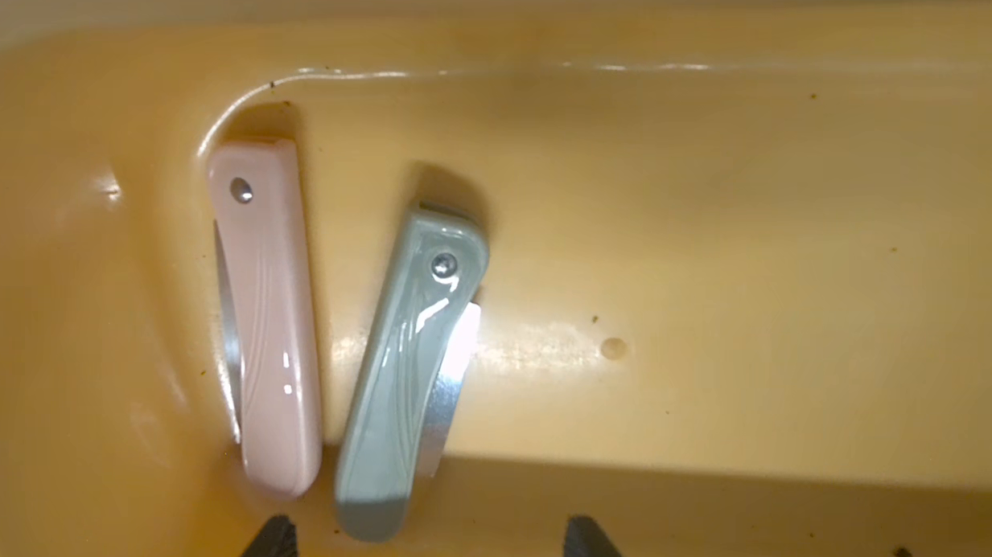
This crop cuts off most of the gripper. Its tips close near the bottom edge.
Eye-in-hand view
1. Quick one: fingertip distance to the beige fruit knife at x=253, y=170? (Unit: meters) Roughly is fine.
0.08 meters.
